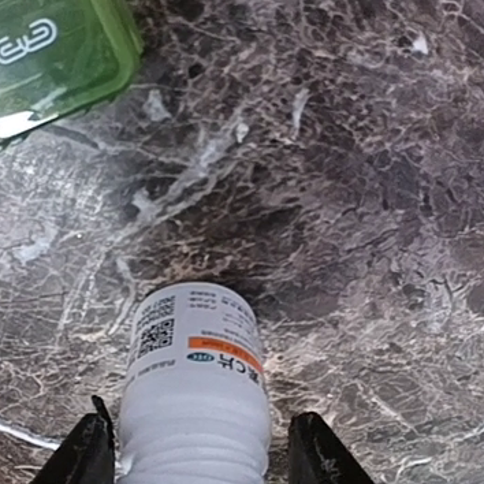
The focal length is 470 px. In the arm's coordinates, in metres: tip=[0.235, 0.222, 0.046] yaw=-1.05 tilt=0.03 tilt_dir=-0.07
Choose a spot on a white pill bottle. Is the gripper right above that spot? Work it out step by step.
White pill bottle: pixel (194, 408)
Spot straight below the gripper: (198, 335)
Offset right in the image ≈ -0.001 m
Offset up in the image ≈ 0.014 m (measured parallel to the ground, though from here the point appears below the landing spot)
Image right, in the arm's axes = (cos(yaw), sin(yaw)) = (cos(-1.05), sin(-1.05)) = (0.498, -0.867)
Image up, in the arm's axes = (-sin(yaw), cos(yaw)) = (0.867, 0.498)
Move = offset right · image right + offset up · image up = -0.001 · (0.498, -0.867) + 0.014 · (0.867, 0.498) = (0.012, 0.008) m
New position = tip + move = (0.235, 0.222) + (0.012, 0.008) = (0.247, 0.230) m
Length of the move = √(0.012² + 0.008²) = 0.014 m
Lined up (within 0.02 m)? 0.014 < 0.02, so yes
